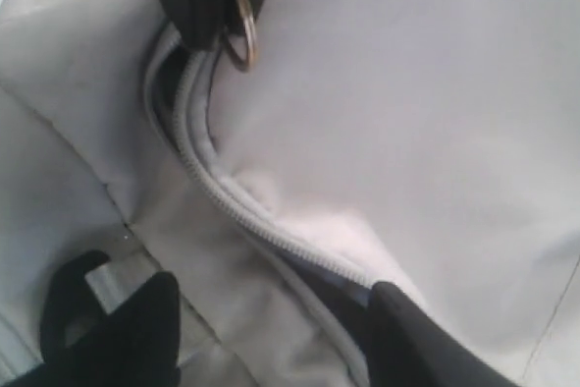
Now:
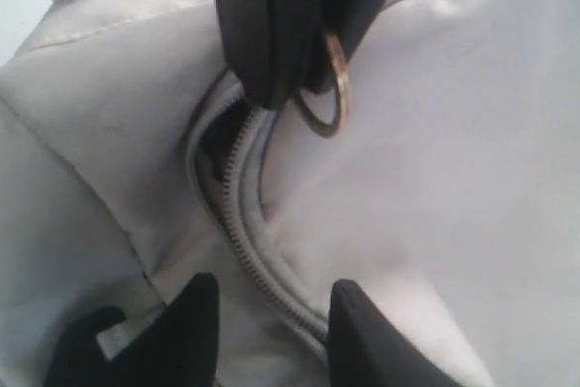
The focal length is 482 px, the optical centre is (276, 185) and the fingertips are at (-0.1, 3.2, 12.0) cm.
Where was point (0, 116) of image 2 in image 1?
out of view
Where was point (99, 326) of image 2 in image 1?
[87, 267]
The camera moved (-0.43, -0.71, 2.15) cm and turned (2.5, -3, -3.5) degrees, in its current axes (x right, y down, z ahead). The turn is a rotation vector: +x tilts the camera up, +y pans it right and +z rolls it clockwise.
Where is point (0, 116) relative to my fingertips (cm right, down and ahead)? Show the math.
In image 1: out of view, so can't triangulate
Depth: about 12.4 cm
Right of the camera = (x - centre x) * depth / focal length = (0 - 276) * 12.4 / 482 = -7.1 cm
Down from the camera = (y - centre y) * depth / focal length = (116 - 185) * 12.4 / 482 = -1.8 cm
From the fingertips = (right, down, depth) - fingertips = (-7.1, -1.8, 12.4) - (-0.1, 3.2, 12.0) = (-7.0, -5.0, 0.4) cm
If I closed now, would that point be between the fingertips? no
